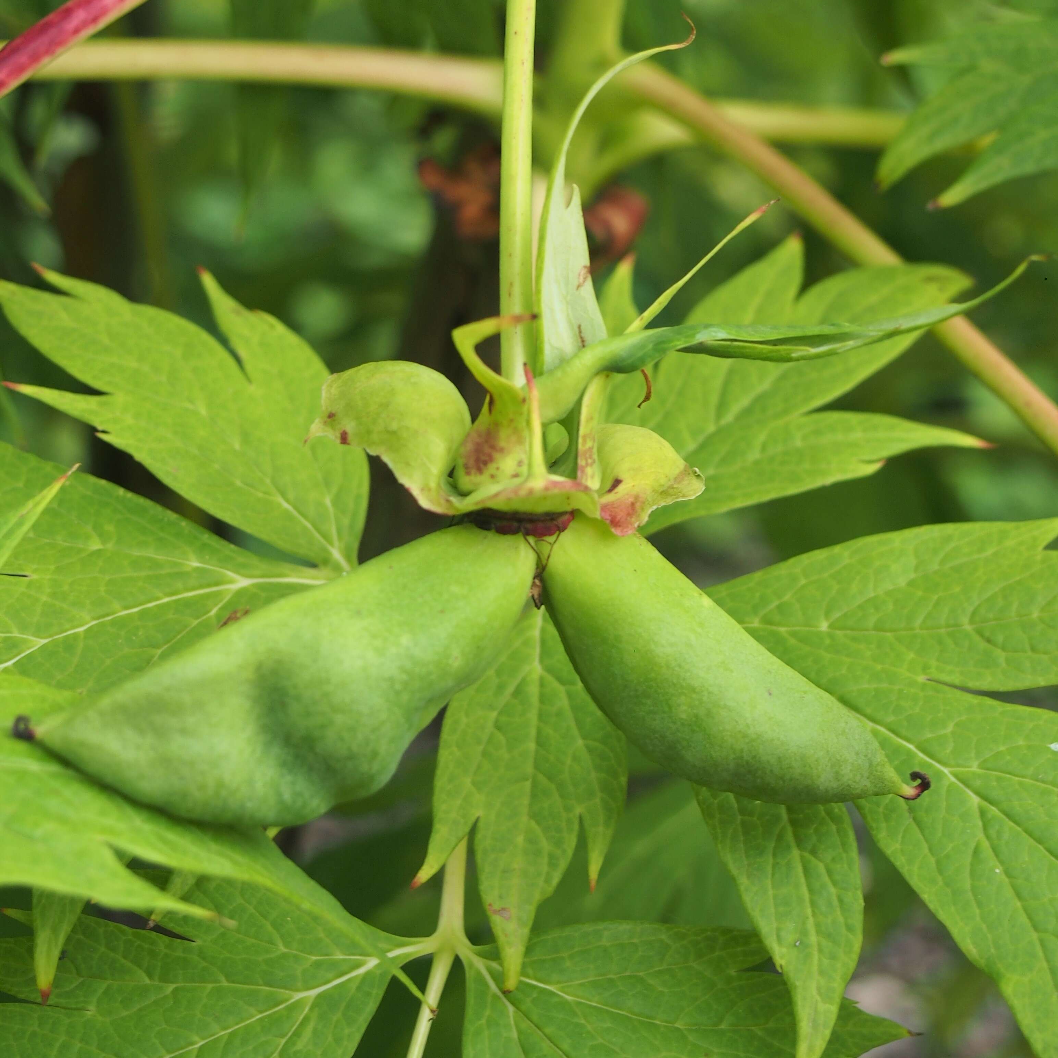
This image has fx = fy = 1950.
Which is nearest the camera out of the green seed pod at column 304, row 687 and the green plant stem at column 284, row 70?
green seed pod
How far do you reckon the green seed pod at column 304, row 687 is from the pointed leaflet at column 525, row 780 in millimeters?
48
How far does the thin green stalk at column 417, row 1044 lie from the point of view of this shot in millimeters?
200
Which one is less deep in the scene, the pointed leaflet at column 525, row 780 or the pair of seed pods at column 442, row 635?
pair of seed pods
